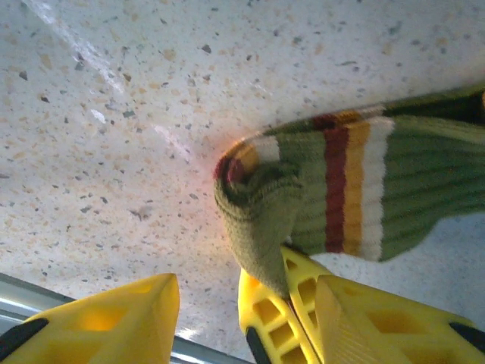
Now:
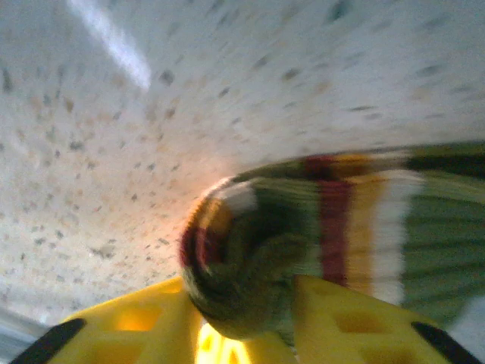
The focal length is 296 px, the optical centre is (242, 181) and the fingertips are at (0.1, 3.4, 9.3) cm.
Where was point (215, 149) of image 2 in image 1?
[240, 106]
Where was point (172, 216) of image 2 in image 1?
[202, 171]
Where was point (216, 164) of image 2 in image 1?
[240, 120]
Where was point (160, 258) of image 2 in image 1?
[189, 213]
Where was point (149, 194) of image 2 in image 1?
[185, 152]
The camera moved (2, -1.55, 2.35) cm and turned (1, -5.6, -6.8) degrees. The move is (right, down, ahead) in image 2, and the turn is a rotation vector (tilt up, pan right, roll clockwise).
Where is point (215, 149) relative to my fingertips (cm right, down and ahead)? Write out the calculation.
Match in image 1: (240, 106)
Lens distortion: small
With the camera's turn undone = (240, 106) rotated by (-1, 5.6, 6.8) degrees = (278, 113)
Parallax in x = 278 - 215 = 63 px
Pixels from centre = 278 - 242 = 36 px
Depth = (focal length * move right - pixels from centre * move ahead) / parallax = (296 * 2 - 36 * 2.35) / 63 = (592 - 84.6) / 63 = 507.4 / 63 = 8.1 cm
Right of the camera = (x - centre x) * depth / focal length = (215 - 242) * 8.1 / 296 = -0.7 cm
Down from the camera = (y - centre y) * depth / focal length = (149 - 181) * 8.1 / 296 = -0.9 cm
From the fingertips = (right, down, depth) - fingertips = (-0.7, -0.9, 8.1) - (0.1, 3.4, 9.3) = (-0.8, -4.3, -1.2) cm
Between the fingers? no
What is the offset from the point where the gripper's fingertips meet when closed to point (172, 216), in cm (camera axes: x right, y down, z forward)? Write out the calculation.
Match in image 1: (202, 171)
Lens distortion: small
With the camera's turn undone = (202, 171) rotated by (-1, 5.6, 6.8) degrees = (232, 173)
Parallax in x = 232 - 172 = 60 px
Pixels from centre = 232 - 242 = -10 px
Depth = (focal length * move right - pixels from centre * move ahead) / parallax = (296 * 2 - (-10) * 2.35) / 60 = (592 - (-23.5)) / 60 = 615.5 / 60 = 10.3 cm
Right of the camera = (x - centre x) * depth / focal length = (172 - 242) * 10.3 / 296 = -2.4 cm
Down from the camera = (y - centre y) * depth / focal length = (216 - 181) * 10.3 / 296 = 1.2 cm
From the fingertips = (right, down, depth) - fingertips = (-2.4, 1.2, 10.3) - (0.1, 3.4, 9.3) = (-2.5, -2.2, 1.0) cm
Between the fingers? no
